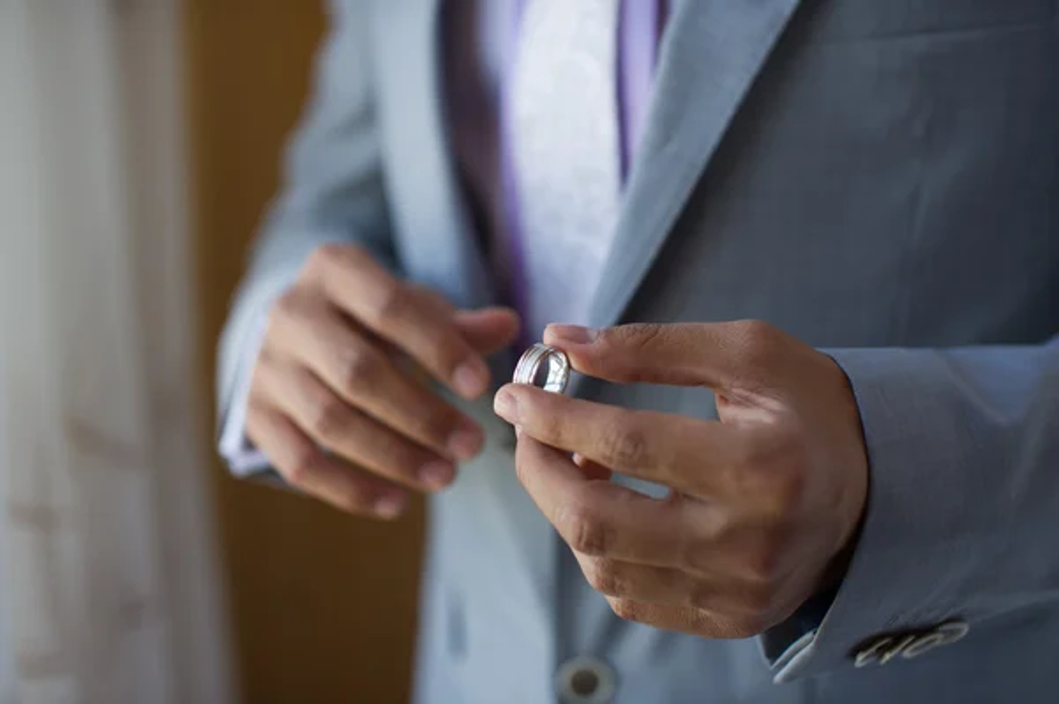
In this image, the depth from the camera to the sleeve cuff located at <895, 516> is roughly 59 cm.
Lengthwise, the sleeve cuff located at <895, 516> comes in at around 14 cm.
